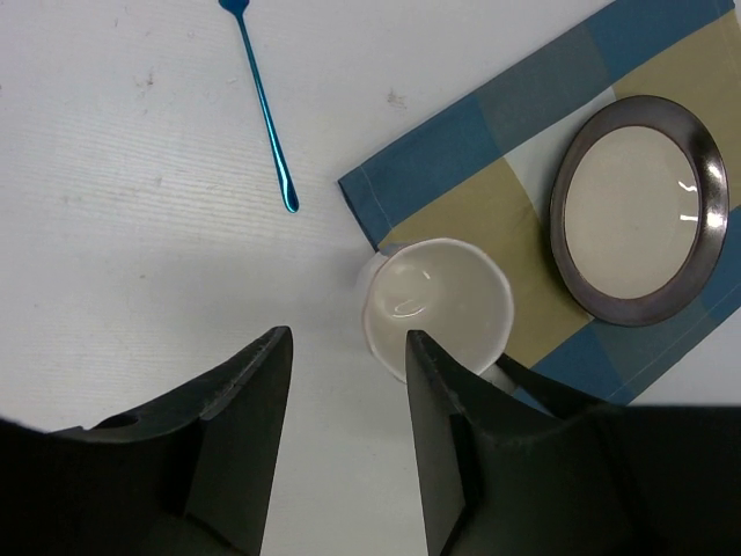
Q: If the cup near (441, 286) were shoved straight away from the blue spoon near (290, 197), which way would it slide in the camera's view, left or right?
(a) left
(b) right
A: b
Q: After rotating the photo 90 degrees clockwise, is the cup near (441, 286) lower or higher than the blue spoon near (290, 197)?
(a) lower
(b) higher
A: a
